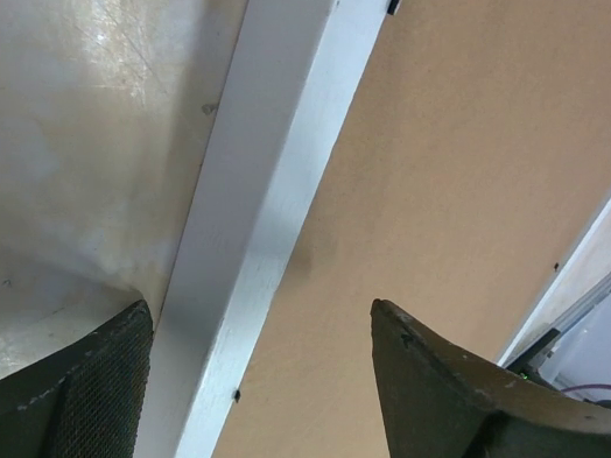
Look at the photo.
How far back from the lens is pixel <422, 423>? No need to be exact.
Depth: 102 millimeters.
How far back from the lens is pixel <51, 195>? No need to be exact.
Depth: 107 millimeters.
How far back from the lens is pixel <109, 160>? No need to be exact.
Depth: 112 millimeters.
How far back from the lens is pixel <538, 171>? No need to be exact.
Depth: 286 millimeters.
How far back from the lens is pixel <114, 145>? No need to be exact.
Depth: 111 millimeters.
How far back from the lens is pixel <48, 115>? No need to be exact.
Depth: 98 millimeters.
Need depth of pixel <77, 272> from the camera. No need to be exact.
I'd estimate 122 millimeters.
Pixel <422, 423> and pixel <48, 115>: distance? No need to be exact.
Just about 98 millimeters.
